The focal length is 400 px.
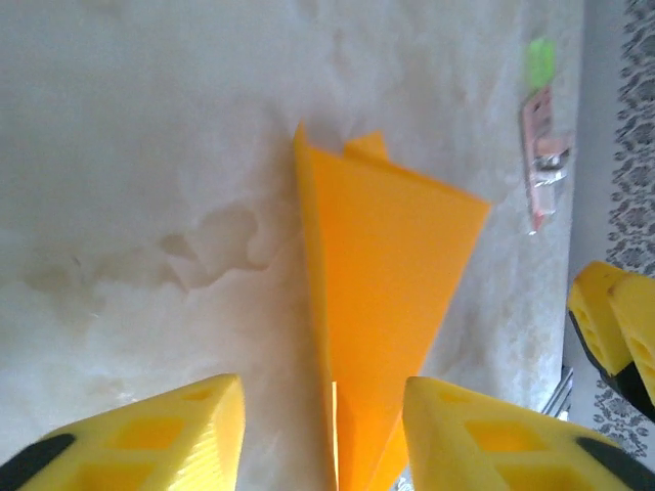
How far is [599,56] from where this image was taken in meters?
0.588

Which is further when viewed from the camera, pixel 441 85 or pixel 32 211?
pixel 441 85

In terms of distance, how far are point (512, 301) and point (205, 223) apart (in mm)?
354

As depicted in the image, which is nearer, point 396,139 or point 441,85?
point 396,139

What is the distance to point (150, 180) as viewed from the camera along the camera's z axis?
125 mm

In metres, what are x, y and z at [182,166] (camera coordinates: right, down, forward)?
(-0.046, -0.027, 0.133)

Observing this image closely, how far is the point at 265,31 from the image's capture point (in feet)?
0.500

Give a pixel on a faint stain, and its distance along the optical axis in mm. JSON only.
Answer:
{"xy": [216, 247], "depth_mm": 144}

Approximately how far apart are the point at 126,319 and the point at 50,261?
2.7 cm

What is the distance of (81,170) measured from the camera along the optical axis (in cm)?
11.0

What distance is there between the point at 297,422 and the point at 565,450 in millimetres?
141

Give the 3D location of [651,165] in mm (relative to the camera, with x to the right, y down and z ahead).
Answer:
(465, -118, 560)

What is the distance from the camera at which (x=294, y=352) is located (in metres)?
0.178

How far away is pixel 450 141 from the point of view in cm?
27.4

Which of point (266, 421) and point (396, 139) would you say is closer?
point (266, 421)

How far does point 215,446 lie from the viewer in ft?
0.241

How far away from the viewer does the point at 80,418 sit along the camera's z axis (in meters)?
0.115

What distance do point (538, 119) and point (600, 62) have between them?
0.299 m
